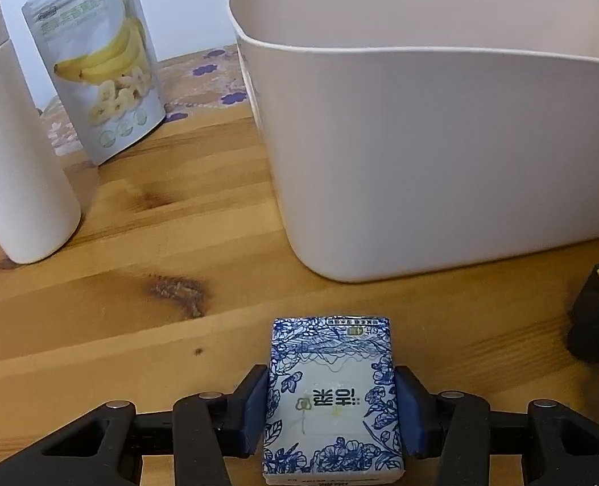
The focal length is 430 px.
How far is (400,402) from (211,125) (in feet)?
0.92

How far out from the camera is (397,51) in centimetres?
10.8

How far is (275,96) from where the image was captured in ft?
0.43

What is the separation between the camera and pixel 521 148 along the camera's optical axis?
137mm

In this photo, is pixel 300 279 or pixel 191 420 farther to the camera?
pixel 300 279

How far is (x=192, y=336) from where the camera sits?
19.1cm

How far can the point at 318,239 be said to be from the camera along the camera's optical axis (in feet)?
0.58

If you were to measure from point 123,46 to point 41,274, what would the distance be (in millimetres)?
190

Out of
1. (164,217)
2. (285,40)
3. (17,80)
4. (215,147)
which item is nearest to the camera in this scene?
(17,80)

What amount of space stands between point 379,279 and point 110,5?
296 mm

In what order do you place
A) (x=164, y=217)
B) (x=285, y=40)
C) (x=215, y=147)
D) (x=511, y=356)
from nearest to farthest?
(x=511, y=356) < (x=164, y=217) < (x=285, y=40) < (x=215, y=147)

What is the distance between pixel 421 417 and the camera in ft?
0.33

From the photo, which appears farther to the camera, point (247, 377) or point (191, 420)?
point (247, 377)

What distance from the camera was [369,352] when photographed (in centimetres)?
14.2

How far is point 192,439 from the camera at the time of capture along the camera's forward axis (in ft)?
0.26

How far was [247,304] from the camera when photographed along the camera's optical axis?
20.2cm

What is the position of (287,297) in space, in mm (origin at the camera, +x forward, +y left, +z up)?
(202, 6, -26)

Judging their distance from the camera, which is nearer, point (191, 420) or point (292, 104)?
point (191, 420)

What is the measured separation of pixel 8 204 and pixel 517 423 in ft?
0.88

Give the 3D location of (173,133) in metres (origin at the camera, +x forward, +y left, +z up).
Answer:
(0.336, 0.106, 0.092)

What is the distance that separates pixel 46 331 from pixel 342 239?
0.17 meters

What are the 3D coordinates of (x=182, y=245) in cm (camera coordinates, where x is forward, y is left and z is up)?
(23.7, 6.7, -0.1)

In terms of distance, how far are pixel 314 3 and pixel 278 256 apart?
0.601 feet
